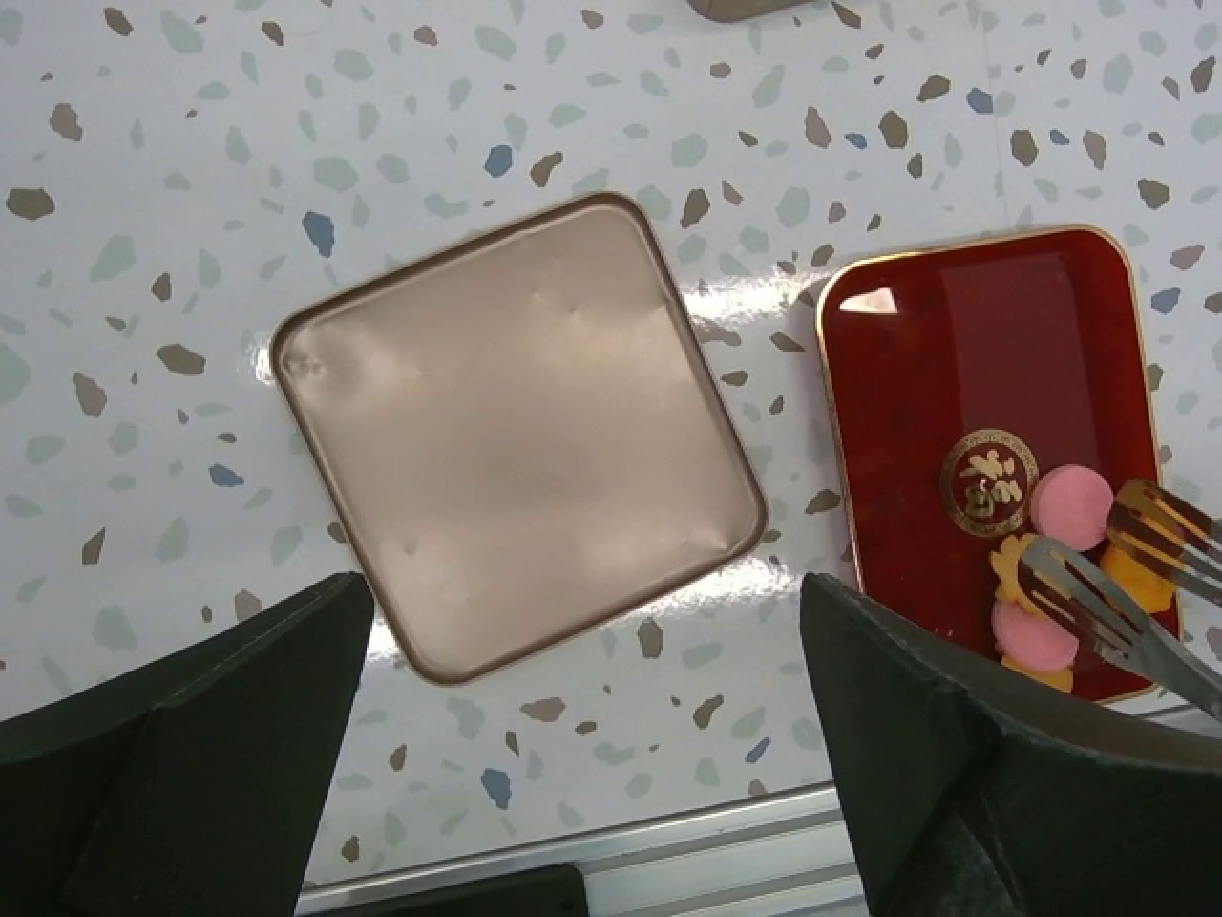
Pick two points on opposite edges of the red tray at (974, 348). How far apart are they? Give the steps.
Actual size ~ 16.0 cm
Edges: (843, 472), (1151, 424)
Size in the image = sqrt((1151 - 843)**2 + (472 - 424)**2) = 312 px
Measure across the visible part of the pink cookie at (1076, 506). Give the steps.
Actual size ~ 4.1 cm
Edges: (1038, 487), (1106, 521)
Size in the image = sqrt((1106 - 1038)**2 + (521 - 487)**2) = 76 px
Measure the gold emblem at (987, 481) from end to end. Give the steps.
Actual size ~ 5.6 cm
Edges: (973, 534), (1002, 429)
Size in the image = sqrt((1002 - 973)**2 + (534 - 429)**2) = 109 px
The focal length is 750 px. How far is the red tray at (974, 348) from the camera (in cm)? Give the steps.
Depth = focal length * actual size / size in the image = 750 * 16.0 / 312 = 38.5 cm
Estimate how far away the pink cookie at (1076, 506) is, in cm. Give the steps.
Depth = focal length * actual size / size in the image = 750 * 4.1 / 76 = 40.5 cm
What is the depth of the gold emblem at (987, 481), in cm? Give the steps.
Depth = focal length * actual size / size in the image = 750 * 5.6 / 109 = 38.5 cm
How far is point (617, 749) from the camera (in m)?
0.364
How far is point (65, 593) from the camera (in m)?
0.331
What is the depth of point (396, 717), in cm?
35.1
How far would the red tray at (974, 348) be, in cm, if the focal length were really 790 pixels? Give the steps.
Depth = focal length * actual size / size in the image = 790 * 16.0 / 312 = 40.5 cm
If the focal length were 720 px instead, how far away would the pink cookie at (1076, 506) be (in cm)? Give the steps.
Depth = focal length * actual size / size in the image = 720 * 4.1 / 76 = 38.8 cm
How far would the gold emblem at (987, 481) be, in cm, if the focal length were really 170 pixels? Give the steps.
Depth = focal length * actual size / size in the image = 170 * 5.6 / 109 = 8.7 cm
